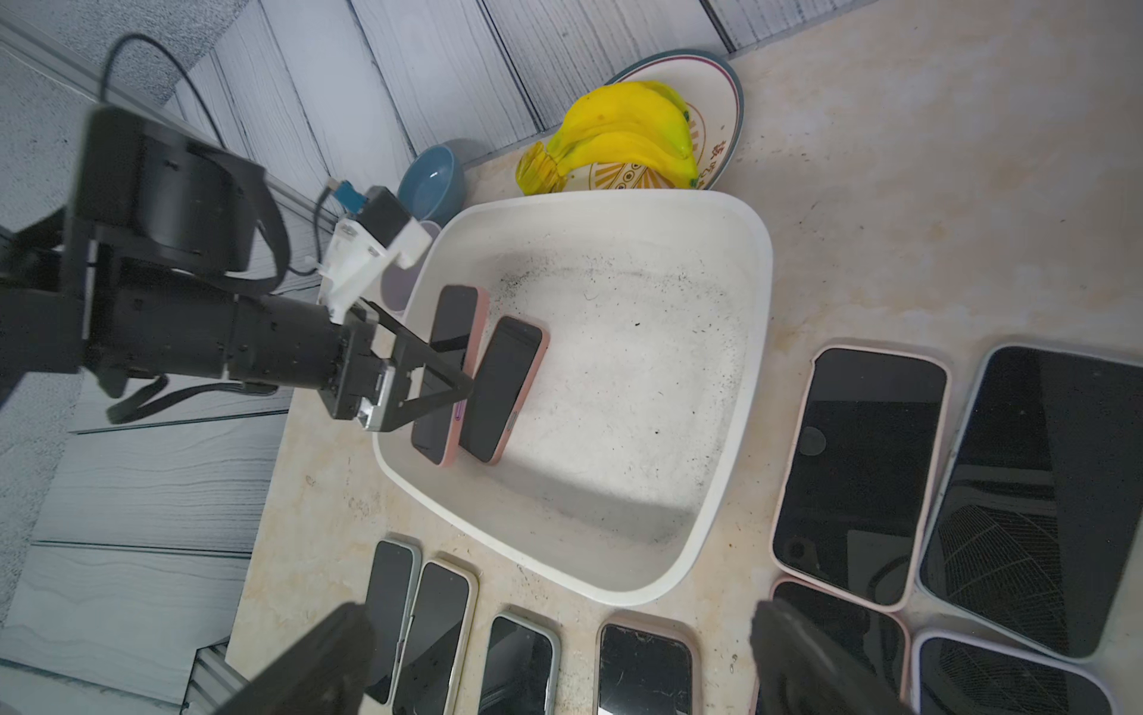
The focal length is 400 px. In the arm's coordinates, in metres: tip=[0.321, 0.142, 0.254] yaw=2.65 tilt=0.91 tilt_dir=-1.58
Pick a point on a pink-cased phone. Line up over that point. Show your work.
Pink-cased phone: at (545, 336)
Spot straight below the gripper: (735, 546)
Error right in the picture: about -0.161 m
Error up in the picture: about 0.183 m
Picture right, in the arm's axes = (cos(yaw), sin(yaw)) = (cos(2.65), sin(2.65)) = (-0.882, 0.472)
Picture up, in the arm's axes = (-sin(yaw), cos(yaw)) = (-0.472, -0.882)
Move = error right * picture right + error up * picture up = -0.161 * (-0.882, 0.472) + 0.183 * (-0.472, -0.882) = (0.056, -0.237) m
Goal = tip + move = (0.321, 0.142) + (0.056, -0.237) = (0.377, -0.095) m
Length of the move = sqrt(0.056^2 + (-0.237)^2) = 0.244 m
Lined up before the move (within 0.02 m)? 0.244 >= 0.02, so no
